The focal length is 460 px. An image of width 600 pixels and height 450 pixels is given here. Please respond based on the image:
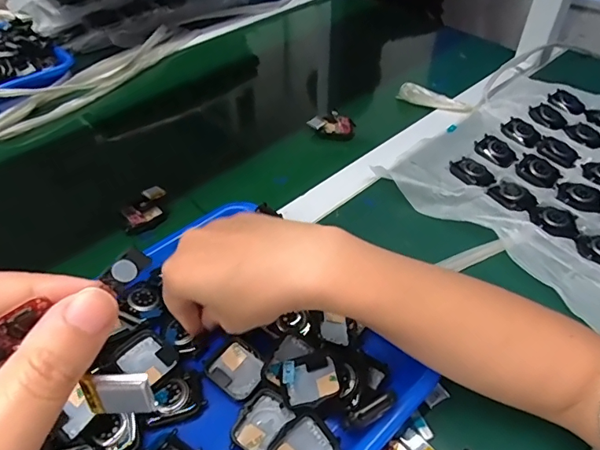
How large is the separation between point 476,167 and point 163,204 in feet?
1.132

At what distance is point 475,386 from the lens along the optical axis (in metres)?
0.298

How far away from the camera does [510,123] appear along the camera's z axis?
1.805 ft

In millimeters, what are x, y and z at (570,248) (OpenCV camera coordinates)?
(253, 22, 427)

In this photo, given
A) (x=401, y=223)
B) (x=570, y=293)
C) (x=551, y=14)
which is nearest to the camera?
(x=570, y=293)

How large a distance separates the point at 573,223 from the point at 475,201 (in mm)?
94

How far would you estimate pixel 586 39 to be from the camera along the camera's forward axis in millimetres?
1034

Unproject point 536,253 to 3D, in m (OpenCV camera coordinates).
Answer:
(0.221, 0.027, 0.426)

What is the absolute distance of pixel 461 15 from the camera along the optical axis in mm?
1266

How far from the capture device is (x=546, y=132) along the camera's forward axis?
54.3 centimetres

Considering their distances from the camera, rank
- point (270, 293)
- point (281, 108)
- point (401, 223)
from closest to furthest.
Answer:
point (270, 293) < point (401, 223) < point (281, 108)

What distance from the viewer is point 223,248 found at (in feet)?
0.906

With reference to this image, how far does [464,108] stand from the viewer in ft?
1.924

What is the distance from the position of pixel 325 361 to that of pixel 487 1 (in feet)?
3.774

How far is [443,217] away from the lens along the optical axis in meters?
0.464

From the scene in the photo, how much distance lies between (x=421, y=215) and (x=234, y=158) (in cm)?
190.8

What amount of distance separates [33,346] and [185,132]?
2235 mm

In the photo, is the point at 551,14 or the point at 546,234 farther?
the point at 551,14

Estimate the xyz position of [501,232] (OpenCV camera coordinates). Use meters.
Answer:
(0.191, 0.007, 0.434)

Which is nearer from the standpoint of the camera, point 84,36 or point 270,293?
point 270,293

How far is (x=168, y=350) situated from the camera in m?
0.350

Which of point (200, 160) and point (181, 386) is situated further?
point (200, 160)

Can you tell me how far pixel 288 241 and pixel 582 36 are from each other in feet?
3.598
